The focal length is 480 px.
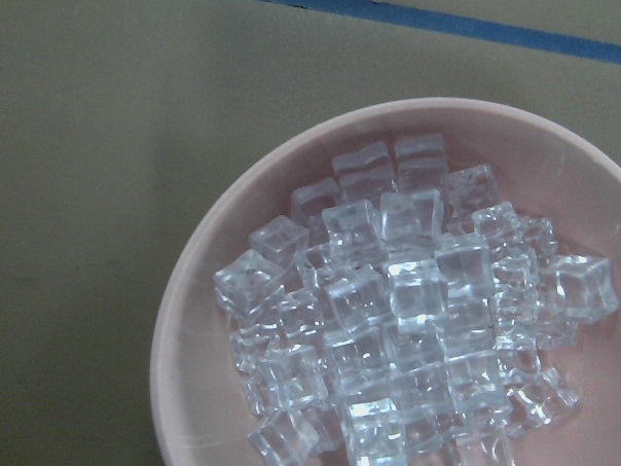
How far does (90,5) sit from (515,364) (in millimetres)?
278

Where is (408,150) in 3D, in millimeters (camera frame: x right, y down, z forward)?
(41, -34, 197)

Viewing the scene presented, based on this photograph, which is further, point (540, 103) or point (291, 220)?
point (540, 103)

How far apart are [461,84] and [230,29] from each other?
0.418 feet

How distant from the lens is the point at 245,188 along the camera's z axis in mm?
163

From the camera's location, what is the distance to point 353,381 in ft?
0.707

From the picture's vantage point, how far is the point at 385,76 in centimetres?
25.6

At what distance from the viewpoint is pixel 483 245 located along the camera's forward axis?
0.203m

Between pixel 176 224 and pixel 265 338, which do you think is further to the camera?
pixel 176 224

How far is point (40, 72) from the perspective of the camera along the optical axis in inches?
9.78

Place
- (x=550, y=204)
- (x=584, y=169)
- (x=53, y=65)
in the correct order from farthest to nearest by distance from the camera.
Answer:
1. (x=53, y=65)
2. (x=550, y=204)
3. (x=584, y=169)

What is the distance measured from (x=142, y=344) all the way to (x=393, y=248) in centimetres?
15.5

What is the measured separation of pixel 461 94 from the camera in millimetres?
258

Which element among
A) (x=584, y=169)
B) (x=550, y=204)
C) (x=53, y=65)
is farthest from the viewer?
(x=53, y=65)

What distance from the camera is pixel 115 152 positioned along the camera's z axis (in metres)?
0.255

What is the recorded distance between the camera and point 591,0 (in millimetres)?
256

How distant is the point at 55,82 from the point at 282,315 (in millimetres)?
171

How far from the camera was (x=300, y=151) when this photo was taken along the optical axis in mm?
167

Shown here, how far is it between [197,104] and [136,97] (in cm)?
3.3

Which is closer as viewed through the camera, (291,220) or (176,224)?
(291,220)

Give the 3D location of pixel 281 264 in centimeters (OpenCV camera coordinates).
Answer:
(-1.3, 1.5, 21.8)

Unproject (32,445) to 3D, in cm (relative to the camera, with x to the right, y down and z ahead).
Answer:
(-15.8, 12.1, 27.1)

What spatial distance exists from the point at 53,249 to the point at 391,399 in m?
0.193
